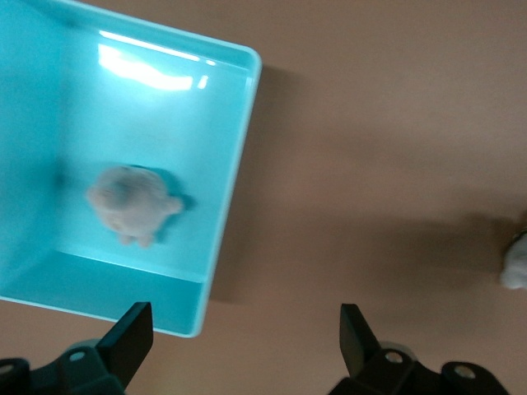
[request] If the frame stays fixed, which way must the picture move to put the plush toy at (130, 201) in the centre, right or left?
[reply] right
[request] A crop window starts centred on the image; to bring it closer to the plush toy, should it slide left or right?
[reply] left
